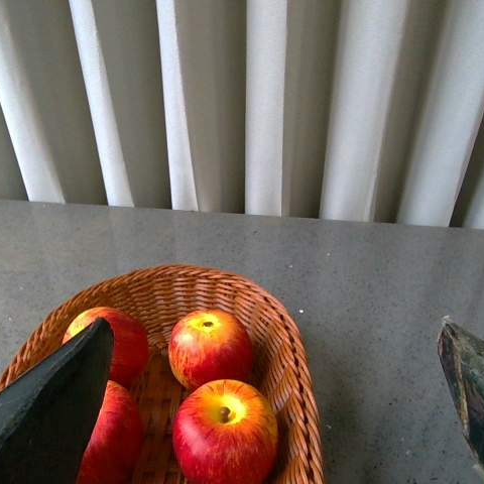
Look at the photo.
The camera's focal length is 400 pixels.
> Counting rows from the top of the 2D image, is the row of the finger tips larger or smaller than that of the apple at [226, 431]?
Smaller
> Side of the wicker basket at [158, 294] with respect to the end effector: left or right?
Left
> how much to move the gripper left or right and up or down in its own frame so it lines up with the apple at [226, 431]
1.4 cm left, 15.6 cm down
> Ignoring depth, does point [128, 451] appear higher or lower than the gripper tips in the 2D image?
Lower
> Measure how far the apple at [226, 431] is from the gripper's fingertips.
17.7 cm
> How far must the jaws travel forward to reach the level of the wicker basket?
26.7 cm
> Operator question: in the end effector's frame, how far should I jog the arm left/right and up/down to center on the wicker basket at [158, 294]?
8.9 cm left, 18.6 cm down
